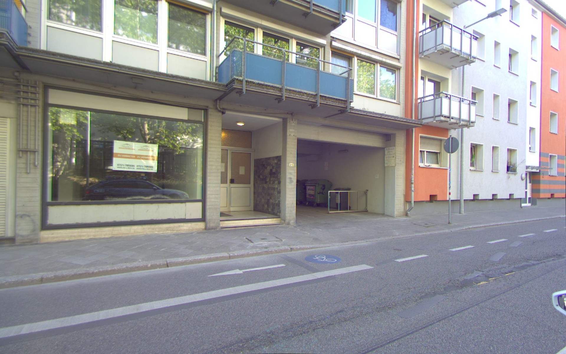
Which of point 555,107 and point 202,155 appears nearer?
point 202,155

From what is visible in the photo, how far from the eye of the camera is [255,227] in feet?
27.8

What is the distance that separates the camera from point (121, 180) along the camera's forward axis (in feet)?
63.4

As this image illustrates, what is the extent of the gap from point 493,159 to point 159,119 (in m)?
17.2

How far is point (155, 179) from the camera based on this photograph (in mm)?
18383

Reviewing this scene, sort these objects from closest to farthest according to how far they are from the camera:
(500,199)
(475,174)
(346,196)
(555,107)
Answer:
(346,196), (475,174), (500,199), (555,107)

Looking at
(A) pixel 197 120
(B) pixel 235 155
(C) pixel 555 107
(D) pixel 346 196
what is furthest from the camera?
(C) pixel 555 107

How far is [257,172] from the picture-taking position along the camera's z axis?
11293 mm

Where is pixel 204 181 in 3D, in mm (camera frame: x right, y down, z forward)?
(-2265, 68, 8147)

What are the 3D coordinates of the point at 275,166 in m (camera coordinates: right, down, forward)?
(-0.34, -0.41, 9.83)

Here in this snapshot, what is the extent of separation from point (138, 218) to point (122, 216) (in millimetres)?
366

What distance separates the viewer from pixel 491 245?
7.17 meters

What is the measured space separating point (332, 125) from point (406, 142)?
3.60 m

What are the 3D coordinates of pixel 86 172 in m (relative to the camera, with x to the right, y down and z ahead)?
(-12.09, -0.37, 17.65)

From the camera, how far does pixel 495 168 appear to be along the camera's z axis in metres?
15.9

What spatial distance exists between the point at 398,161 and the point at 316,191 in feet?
15.0

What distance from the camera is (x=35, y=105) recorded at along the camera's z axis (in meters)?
6.24

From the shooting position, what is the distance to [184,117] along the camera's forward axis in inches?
311

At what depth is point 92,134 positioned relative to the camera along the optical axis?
1399 cm

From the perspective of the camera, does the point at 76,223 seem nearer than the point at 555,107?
Yes

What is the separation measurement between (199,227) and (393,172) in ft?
26.8

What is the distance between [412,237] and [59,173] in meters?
12.3

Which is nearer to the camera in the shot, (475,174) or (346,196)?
(346,196)
